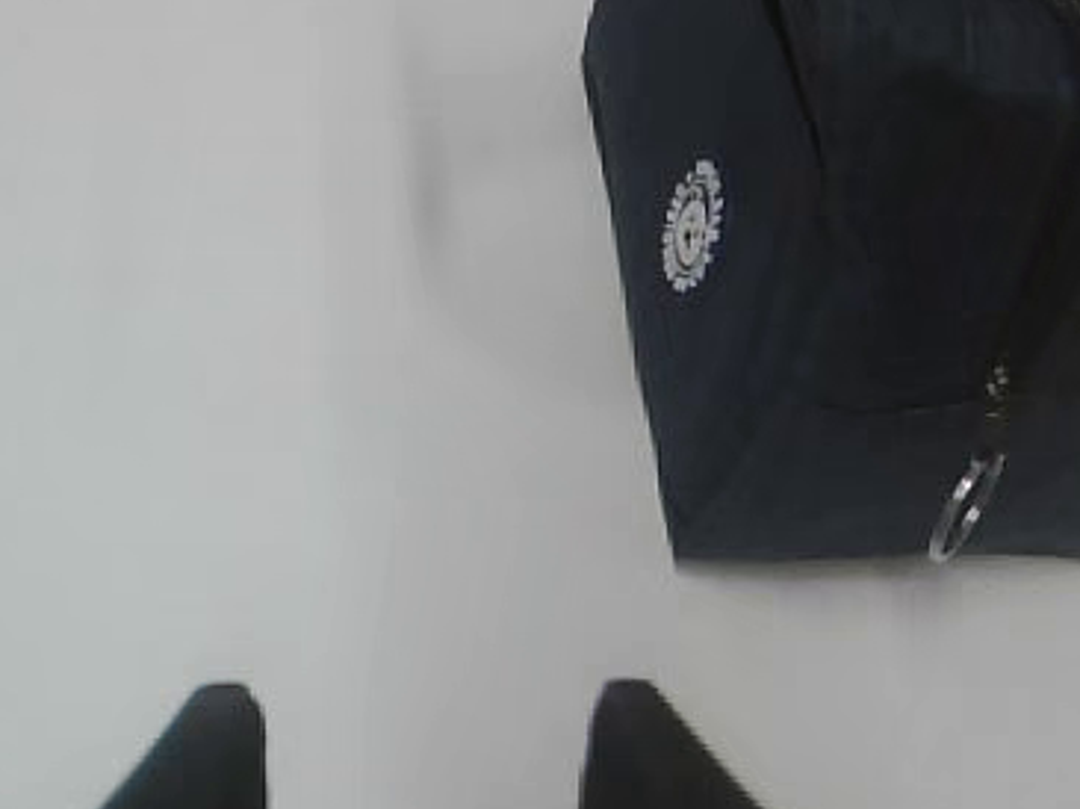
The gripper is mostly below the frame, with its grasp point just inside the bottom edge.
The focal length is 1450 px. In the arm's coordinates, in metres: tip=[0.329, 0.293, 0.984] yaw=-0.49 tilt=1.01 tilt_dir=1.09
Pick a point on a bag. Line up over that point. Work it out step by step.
Bag: at (898, 187)
Spot straight below the gripper: below the image
Error right in the image ≈ 0.096 m
Error up in the image ≈ 0.161 m
Image right, in the arm's axes = (cos(yaw), sin(yaw)) = (cos(-0.49), sin(-0.49)) = (0.882, -0.471)
Image up, in the arm's axes = (-sin(yaw), cos(yaw)) = (0.471, 0.882)
Move = error right × image right + error up × image up = 0.096 × (0.882, -0.471) + 0.161 × (0.471, 0.882) = (0.161, 0.097) m
New position = tip + move = (0.329, 0.293) + (0.161, 0.097) = (0.490, 0.390) m
Length of the move = √(0.161² + 0.097²) = 0.188 m
Lined up before the move (within 0.02 m)? 0.188 ≥ 0.02, so no
